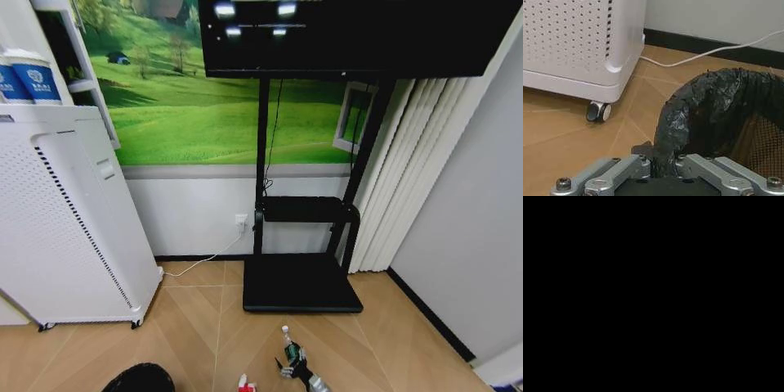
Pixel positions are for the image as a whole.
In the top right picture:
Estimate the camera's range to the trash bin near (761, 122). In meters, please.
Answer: Estimated at 0.282 m.
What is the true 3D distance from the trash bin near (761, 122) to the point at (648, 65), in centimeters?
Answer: Looks like 73.7 cm.
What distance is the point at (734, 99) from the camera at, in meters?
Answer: About 0.255 m from the camera.
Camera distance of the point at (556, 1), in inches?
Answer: Estimated at 23.3 in.
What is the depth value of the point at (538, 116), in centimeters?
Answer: It's roughly 72.2 cm from the lens.
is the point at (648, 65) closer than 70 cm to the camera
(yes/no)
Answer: No
